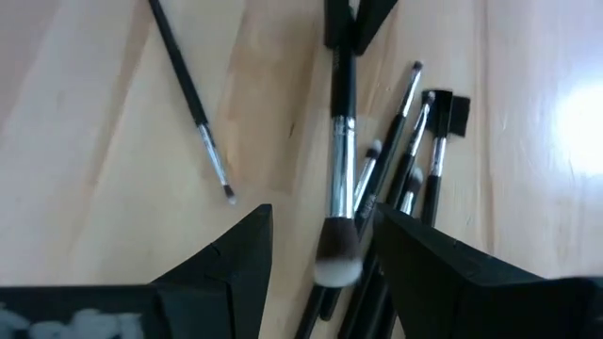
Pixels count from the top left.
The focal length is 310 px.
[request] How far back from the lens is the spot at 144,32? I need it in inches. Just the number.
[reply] 6.3
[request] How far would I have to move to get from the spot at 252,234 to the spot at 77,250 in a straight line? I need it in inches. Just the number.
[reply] 4.0
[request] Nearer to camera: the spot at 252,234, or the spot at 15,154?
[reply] spot at 252,234
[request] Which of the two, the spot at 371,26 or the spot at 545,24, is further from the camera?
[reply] spot at 545,24
